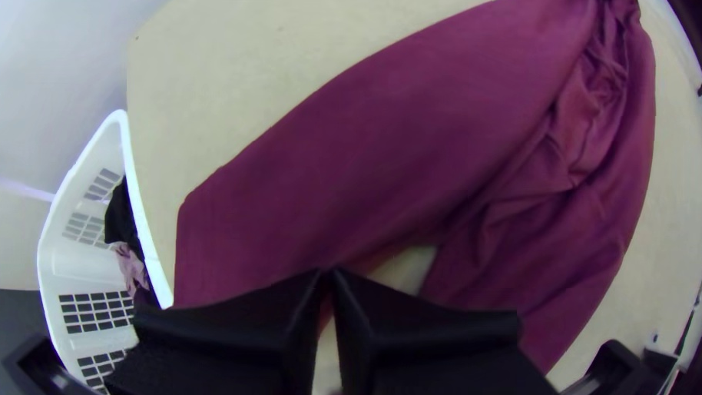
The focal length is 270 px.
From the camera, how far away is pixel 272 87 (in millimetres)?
167

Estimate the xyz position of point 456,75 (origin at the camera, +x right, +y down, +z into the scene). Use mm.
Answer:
(59, -66, 126)

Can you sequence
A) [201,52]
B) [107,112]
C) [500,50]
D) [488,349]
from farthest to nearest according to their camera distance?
[107,112] > [201,52] > [500,50] > [488,349]

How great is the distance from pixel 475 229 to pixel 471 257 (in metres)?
0.014

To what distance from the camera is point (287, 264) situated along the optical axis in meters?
0.124

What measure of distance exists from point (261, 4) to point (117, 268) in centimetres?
54.7

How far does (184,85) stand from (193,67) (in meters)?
0.020

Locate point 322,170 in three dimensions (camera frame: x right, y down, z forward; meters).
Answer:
(-0.014, -0.013, 0.130)

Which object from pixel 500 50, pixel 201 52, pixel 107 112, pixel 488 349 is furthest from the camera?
pixel 107 112

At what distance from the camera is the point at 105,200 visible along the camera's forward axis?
28.9 cm

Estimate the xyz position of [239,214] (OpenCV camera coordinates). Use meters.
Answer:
(-0.062, 0.009, 0.138)

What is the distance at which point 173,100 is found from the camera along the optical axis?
0.601 feet

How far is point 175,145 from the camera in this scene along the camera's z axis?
0.561ft

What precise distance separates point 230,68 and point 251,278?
161 millimetres

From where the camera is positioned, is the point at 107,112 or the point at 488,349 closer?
the point at 488,349

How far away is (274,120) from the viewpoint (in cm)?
16.0

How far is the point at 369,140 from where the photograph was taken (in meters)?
0.127

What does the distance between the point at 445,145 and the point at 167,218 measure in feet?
0.610

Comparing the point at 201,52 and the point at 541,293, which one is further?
the point at 201,52

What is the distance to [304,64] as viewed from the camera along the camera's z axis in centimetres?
16.7

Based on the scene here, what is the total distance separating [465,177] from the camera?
112 mm

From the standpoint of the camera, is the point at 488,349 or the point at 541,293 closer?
the point at 488,349
